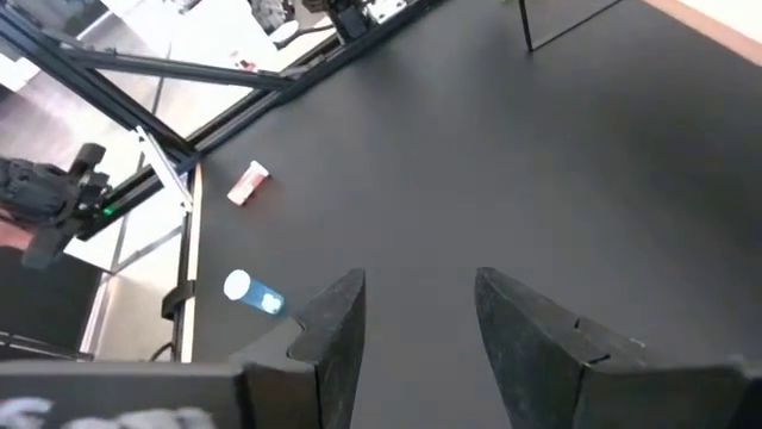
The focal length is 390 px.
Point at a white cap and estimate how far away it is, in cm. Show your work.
Location: (239, 280)
Edge pixels: (230, 298), (243, 271)
Apparent size = √((243 - 230)² + (298 - 271)²) = 30 px
Real size ≈ 2.9 cm
Depth = focal length × real size / apparent size = 390 × 2.9 / 30 = 37.7 cm
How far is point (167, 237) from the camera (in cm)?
224.2
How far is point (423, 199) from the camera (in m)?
0.40
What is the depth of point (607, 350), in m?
0.06
